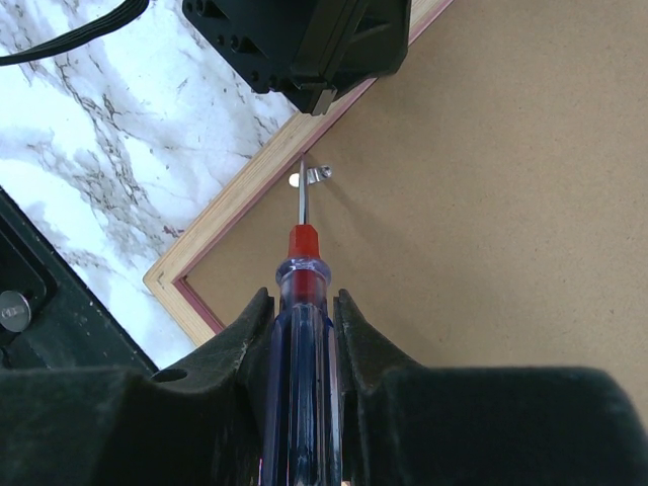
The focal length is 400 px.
Input: Depth-wise, the surface at x=629, y=392 or the surface at x=344, y=353: which comes first? Tell me briefly.
Output: That would be the surface at x=344, y=353.
Input: Depth-wise, the surface at x=310, y=414 or the surface at x=88, y=136: which comes first? Tell me briefly.
Output: That would be the surface at x=310, y=414.
Input: Depth-wise, the surface at x=215, y=70 or the surface at x=528, y=236: which comes first? Tell me briefly.
Output: That would be the surface at x=528, y=236.
Input: What's the range from the camera to the surface at x=439, y=269? Tell me briefly.
Output: Estimated at 8.0 inches.
Input: Give an estimate of the distance between the surface at x=88, y=136 and the surface at x=310, y=414. Tell me briefly.
Output: Somewhere around 9.6 inches.
Input: Find the real distance, not the image one, between the surface at x=215, y=70 and the surface at x=344, y=353. Tell me briefly.
Output: Around 8.0 inches, point to point.
